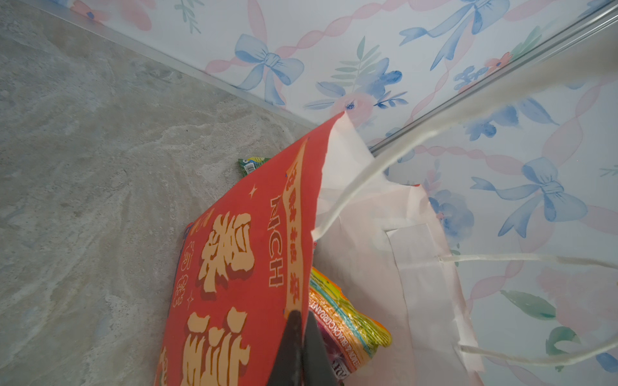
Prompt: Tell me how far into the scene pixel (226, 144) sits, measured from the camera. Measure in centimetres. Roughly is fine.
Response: Close to 39 centimetres.

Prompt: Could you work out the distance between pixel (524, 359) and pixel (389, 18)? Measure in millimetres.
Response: Just about 737 millimetres.

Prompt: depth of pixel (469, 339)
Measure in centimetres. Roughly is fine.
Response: Looks like 18 centimetres.

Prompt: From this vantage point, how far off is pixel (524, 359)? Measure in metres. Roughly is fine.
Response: Maybe 0.48 metres.

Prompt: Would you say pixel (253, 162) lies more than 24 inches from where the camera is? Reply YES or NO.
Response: NO

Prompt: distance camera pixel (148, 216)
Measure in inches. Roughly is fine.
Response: Roughly 11 inches.

